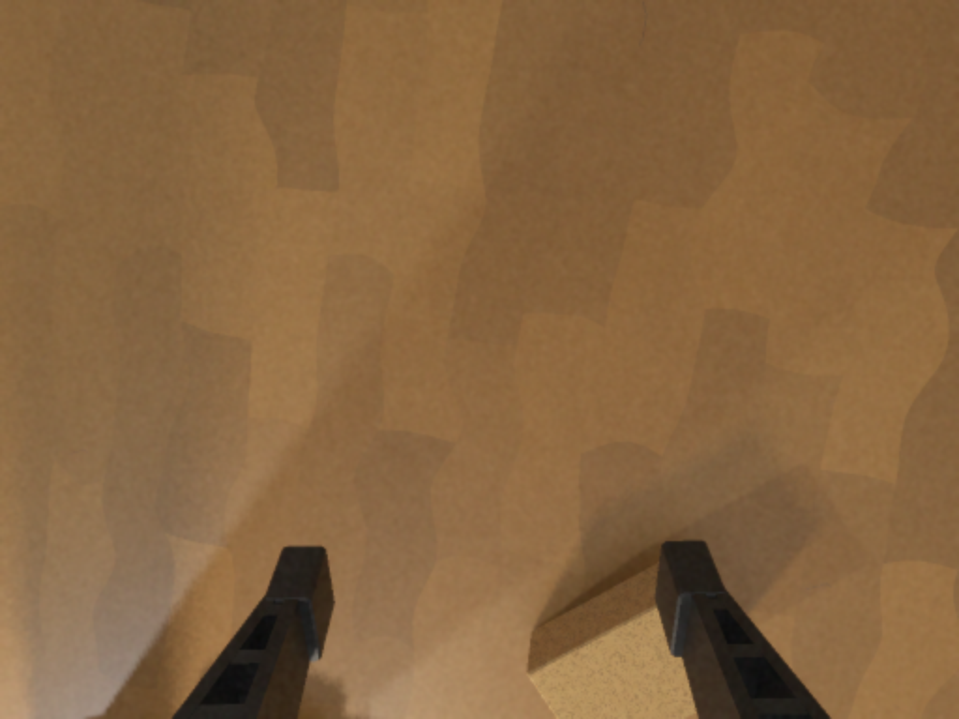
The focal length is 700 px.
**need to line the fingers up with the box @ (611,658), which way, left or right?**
Easy: right.

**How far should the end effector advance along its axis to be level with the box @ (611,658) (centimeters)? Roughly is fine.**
Around 6 centimeters forward.

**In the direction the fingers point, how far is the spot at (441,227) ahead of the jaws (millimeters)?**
Approximately 147 millimeters.

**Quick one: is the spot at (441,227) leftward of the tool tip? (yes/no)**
yes

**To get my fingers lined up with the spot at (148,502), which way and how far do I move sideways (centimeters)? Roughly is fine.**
Close to 15 centimeters left.

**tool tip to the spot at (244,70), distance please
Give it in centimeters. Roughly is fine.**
Roughly 22 centimeters.

